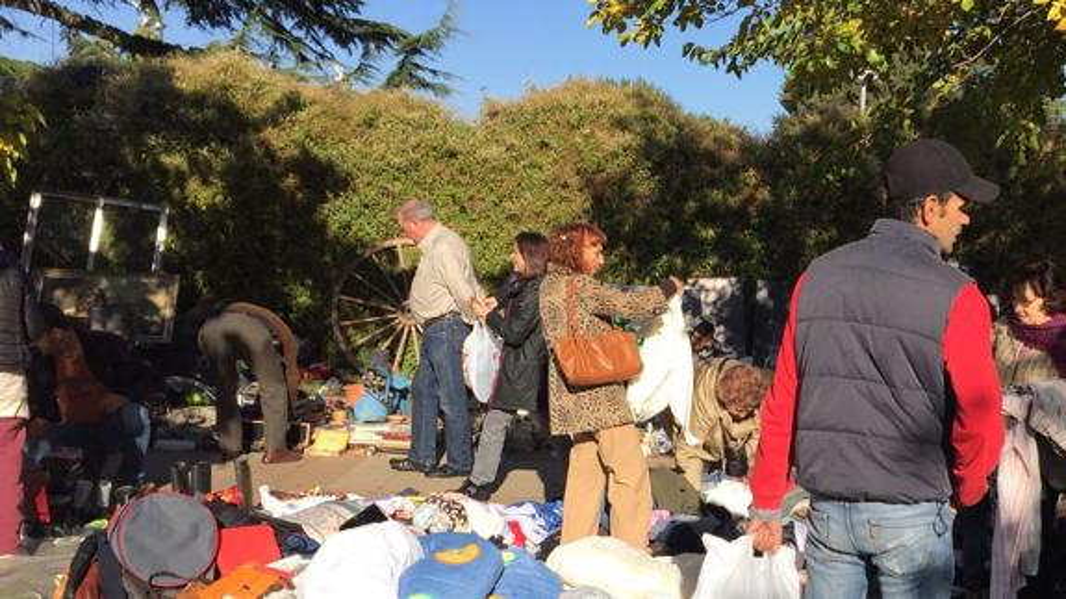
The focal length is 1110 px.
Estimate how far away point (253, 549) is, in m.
5.035
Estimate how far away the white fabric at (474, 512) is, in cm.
583.6
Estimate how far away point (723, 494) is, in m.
5.738
